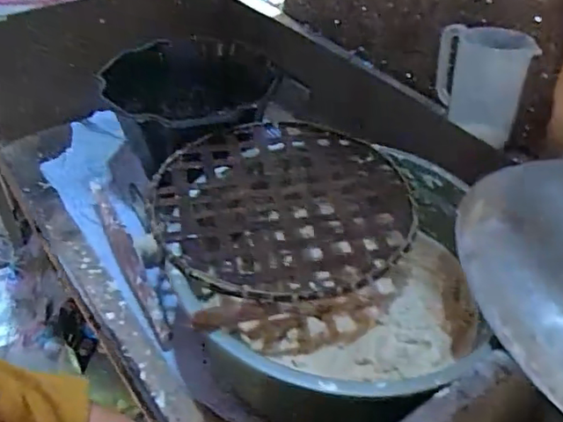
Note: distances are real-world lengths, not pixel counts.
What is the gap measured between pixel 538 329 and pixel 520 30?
0.56 m

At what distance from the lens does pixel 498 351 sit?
0.56 metres

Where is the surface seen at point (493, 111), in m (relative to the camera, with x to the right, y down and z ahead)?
(0.364, -0.171, 0.980)

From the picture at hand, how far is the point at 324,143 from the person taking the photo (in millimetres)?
841

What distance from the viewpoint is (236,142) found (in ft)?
2.73

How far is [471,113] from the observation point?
1007 millimetres

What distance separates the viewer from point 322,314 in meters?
0.71

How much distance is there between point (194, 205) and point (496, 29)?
1.840 ft

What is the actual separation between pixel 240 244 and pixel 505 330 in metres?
0.30

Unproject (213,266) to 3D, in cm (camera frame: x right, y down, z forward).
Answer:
(-7.5, 6.2, 63.3)

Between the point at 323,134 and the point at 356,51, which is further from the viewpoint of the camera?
the point at 356,51

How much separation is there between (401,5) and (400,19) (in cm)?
2.9

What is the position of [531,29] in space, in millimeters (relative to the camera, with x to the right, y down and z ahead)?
(395, -287, 904)

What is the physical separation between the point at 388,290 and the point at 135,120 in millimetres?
432

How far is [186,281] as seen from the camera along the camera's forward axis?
0.61 m

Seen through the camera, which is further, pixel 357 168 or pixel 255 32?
pixel 255 32

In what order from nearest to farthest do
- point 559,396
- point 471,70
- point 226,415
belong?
point 559,396 < point 226,415 < point 471,70

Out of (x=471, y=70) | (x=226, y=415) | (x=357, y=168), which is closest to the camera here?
(x=226, y=415)

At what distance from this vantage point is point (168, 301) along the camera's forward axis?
0.82 metres

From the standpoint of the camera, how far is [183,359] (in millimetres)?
752

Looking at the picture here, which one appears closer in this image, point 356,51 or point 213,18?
point 213,18

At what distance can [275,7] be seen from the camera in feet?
4.77

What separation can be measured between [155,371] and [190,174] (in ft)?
0.86
